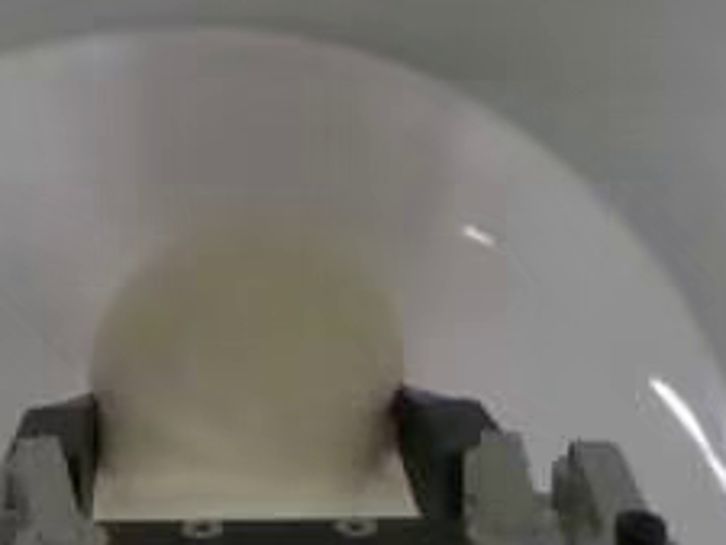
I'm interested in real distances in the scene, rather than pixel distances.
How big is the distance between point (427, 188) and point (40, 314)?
10.1 cm

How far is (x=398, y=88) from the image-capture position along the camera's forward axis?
26.2 centimetres

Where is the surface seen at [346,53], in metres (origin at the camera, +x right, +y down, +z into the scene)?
(-0.004, -0.053, 0.255)

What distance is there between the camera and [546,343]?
29.6cm

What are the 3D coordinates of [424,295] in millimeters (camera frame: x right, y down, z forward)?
(15, 5, 284)

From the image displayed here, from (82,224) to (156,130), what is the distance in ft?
0.09

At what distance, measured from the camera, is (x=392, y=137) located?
0.876ft

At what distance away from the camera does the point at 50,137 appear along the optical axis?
0.795ft

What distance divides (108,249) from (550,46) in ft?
0.43

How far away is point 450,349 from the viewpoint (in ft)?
0.95

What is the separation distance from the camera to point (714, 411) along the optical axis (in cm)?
31.4

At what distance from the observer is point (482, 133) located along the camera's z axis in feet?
0.89

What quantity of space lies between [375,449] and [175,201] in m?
0.08

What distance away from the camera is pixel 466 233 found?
11.08 inches

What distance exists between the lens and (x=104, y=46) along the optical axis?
23.9 centimetres

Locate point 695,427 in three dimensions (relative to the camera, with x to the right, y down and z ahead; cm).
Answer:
(8.9, 4.1, 31.3)
